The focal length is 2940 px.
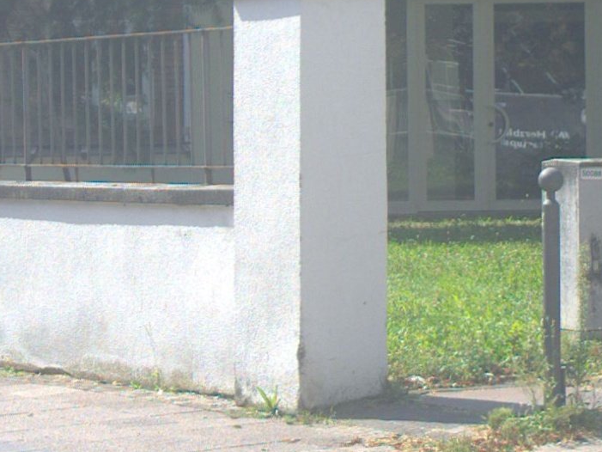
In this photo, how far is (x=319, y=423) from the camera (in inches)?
505

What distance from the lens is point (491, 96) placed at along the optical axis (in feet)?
113

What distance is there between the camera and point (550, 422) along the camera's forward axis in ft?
39.1

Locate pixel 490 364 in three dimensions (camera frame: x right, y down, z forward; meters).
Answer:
(0.89, 0.65, 13.94)

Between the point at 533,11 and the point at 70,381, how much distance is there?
2076cm

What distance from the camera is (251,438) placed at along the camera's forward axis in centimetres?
1235

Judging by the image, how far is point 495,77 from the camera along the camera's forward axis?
3611cm

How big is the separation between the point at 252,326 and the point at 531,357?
1534 mm

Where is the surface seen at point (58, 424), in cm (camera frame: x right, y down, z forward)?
(-109, 88, 1320)

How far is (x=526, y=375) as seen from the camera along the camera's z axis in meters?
14.0

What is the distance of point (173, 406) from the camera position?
13.8 meters

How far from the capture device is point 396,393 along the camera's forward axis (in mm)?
13064

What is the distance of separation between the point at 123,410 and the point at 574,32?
26.0m

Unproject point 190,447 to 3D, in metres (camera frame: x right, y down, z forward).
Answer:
(-0.45, 0.90, 12.09)

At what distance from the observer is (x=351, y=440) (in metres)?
12.2
